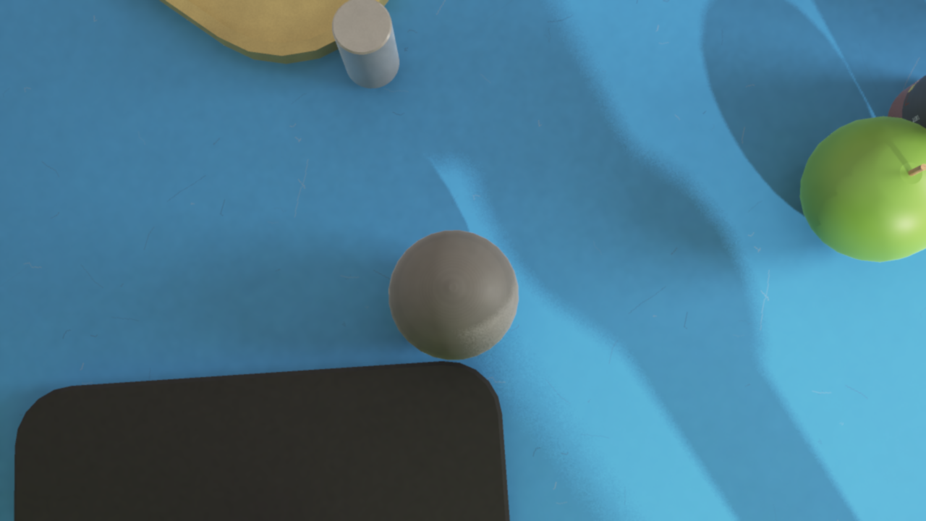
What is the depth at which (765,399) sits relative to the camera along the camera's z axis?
40.1cm

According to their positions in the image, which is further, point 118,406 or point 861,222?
point 118,406

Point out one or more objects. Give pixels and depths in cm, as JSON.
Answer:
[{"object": "cylinder", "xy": [366, 43], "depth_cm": 38.0}]

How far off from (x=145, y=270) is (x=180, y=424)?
2.97 inches

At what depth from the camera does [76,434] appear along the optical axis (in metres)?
0.39

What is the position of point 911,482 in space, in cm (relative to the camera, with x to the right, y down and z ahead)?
(20.4, 10.1, 39.5)

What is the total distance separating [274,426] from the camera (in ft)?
1.28

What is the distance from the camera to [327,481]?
0.39 metres

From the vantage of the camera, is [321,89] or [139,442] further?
[321,89]

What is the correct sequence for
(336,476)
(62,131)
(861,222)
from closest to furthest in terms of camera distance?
(861,222)
(336,476)
(62,131)

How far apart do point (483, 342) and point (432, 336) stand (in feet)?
0.07

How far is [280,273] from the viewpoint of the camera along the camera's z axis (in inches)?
16.16

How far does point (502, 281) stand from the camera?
36.1 cm

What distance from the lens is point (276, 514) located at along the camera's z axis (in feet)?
1.26

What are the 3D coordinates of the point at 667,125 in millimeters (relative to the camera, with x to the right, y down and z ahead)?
(99, -65, 420)

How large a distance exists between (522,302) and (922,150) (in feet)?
0.59

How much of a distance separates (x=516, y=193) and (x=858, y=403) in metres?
0.18

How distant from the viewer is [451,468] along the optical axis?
387 millimetres
